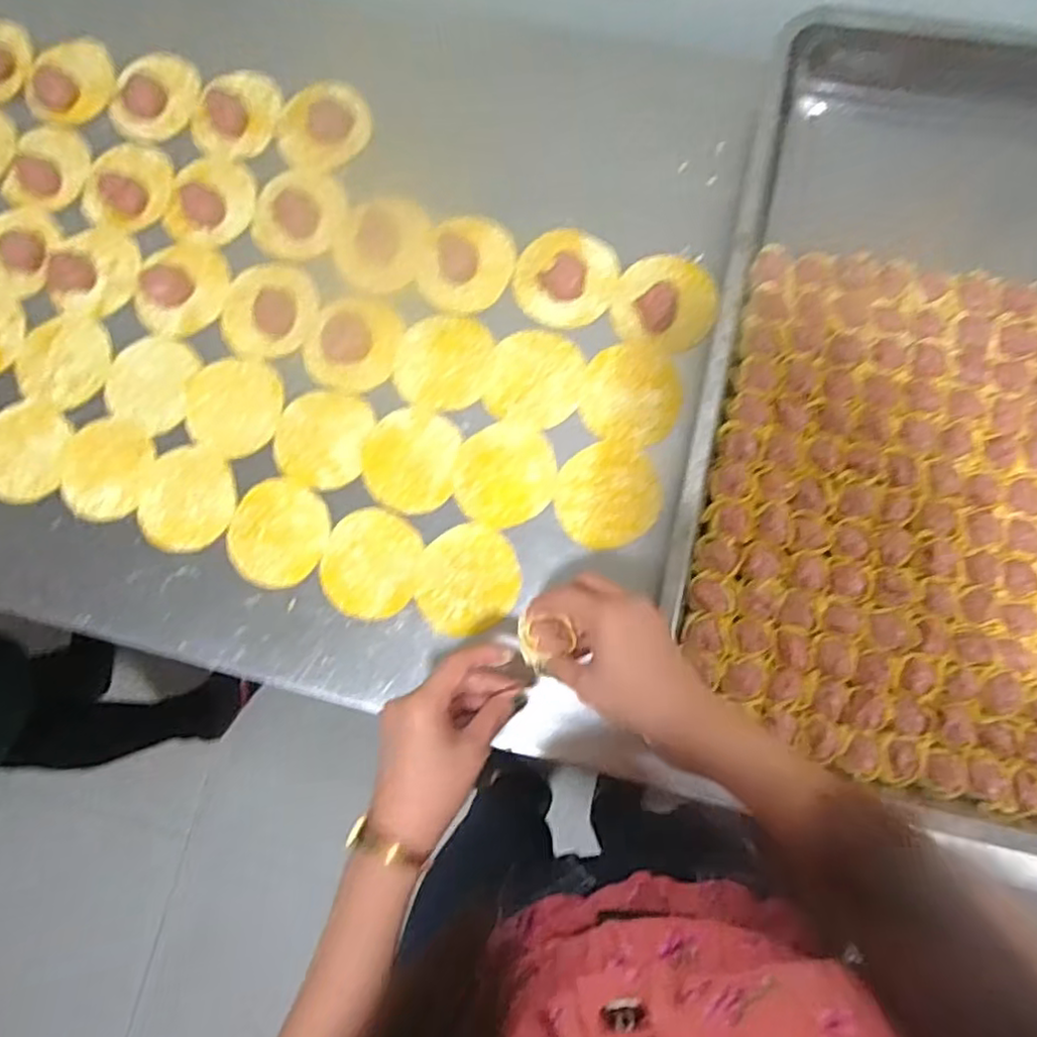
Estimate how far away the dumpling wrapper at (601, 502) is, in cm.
52.9
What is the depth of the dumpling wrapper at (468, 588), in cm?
52.9
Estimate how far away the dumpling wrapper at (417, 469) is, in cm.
54.4
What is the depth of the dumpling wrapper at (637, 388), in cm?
53.9
